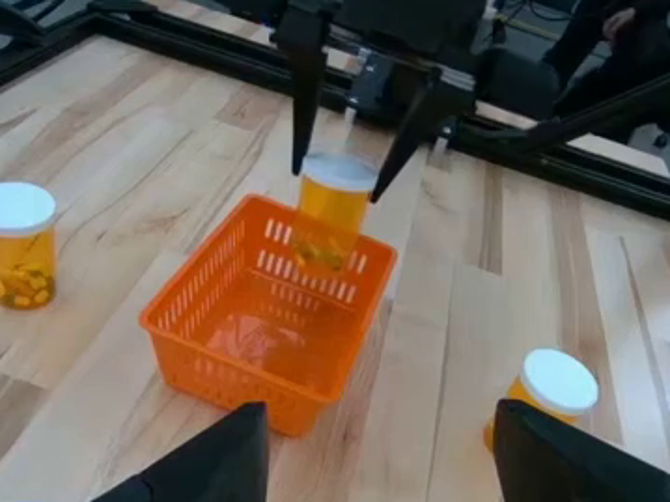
Q1. If each half of the frame held a separate inventory, which half's inventory, right or left, would be missing the white cap at (12, 208)?
[a] right
[b] left
A1. [a]

Q2. If the gripper pushed the white cap at (12, 208) sideways away from itself, which way would the white cap at (12, 208) slide, left or right, from the camera's view?
[a] right
[b] left
A2. [b]

